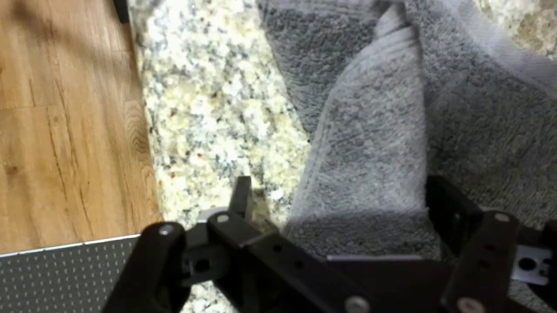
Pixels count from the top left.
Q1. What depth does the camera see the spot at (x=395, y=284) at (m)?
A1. Looks like 0.086 m.

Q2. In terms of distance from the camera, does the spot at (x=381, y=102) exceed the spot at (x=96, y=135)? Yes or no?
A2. No.

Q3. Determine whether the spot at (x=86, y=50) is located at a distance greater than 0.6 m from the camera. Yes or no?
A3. Yes.

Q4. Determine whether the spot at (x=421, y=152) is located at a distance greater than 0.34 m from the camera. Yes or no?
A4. No.

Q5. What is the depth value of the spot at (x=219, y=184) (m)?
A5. Around 0.184 m.

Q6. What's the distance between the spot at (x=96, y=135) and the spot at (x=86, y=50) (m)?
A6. About 0.257 m.

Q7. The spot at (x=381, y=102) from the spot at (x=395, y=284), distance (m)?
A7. Close to 0.084 m.

